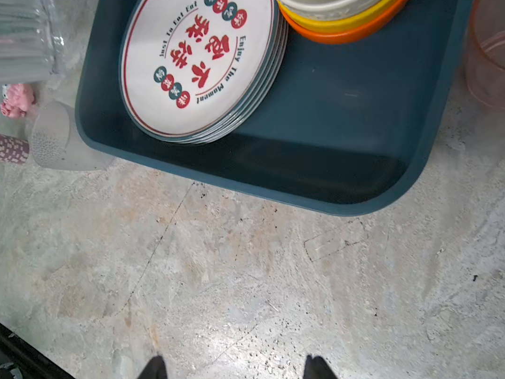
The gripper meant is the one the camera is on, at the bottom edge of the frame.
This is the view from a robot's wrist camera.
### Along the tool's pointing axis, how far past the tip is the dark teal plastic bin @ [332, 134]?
0.219 m forward.

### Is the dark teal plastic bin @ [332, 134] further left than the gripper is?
no

